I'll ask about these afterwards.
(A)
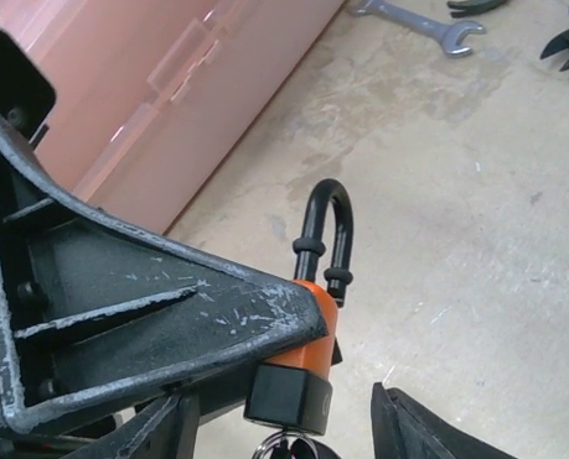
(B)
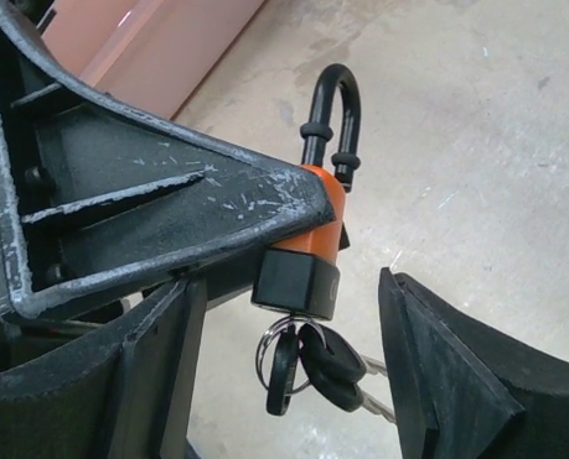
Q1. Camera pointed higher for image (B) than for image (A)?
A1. No.

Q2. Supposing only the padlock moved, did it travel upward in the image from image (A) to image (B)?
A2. Yes.

